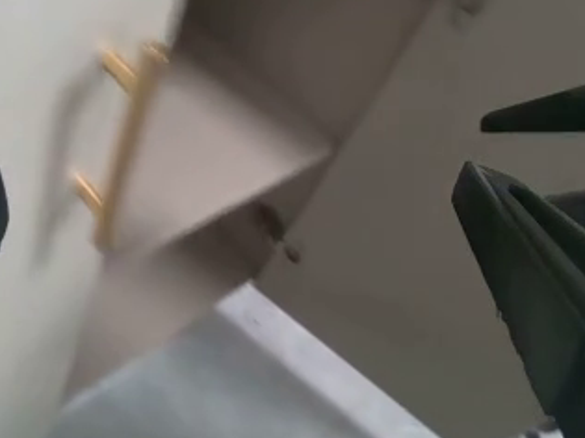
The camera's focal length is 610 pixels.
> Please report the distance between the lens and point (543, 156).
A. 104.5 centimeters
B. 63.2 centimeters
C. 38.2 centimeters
B.
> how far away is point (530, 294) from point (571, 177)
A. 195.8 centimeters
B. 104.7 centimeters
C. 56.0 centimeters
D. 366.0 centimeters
C.
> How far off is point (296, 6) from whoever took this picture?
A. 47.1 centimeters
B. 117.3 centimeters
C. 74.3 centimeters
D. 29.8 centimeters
C.
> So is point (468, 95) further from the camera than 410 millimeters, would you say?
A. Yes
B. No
A.
